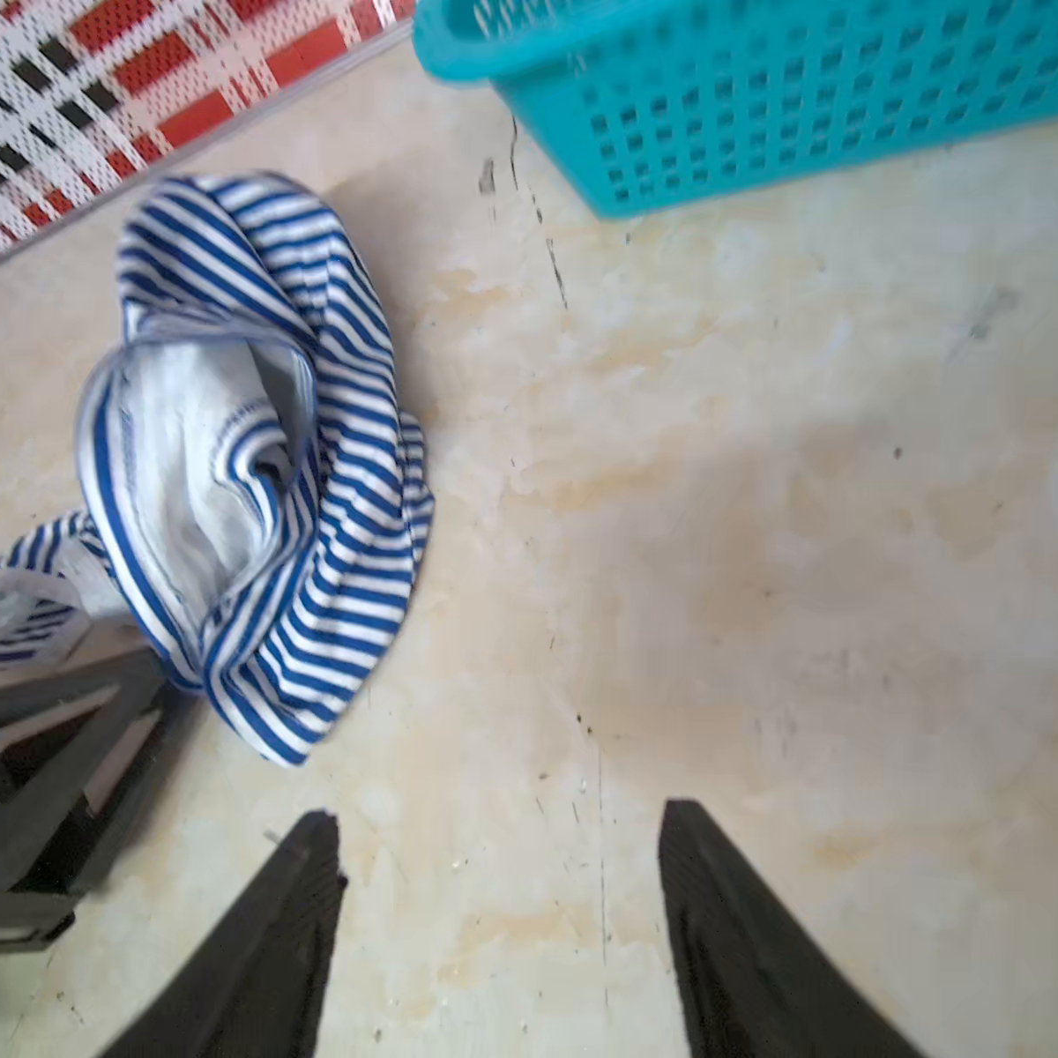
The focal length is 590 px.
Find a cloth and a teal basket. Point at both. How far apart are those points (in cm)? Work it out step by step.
Cloth: at (250, 526), depth: about 22.0 cm
Teal basket: at (679, 100), depth: about 20.9 cm
Gap across the image: about 20.9 cm
Depth gap = 22.0 - 20.9 = 1.1 cm
Total distance = sqrt(gap across the image^2 + depth gap^2) = sqrt(20.9^2 + 1.1^2) = 20.9 cm
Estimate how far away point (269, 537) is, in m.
0.22
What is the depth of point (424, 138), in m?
0.36
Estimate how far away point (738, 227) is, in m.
0.26
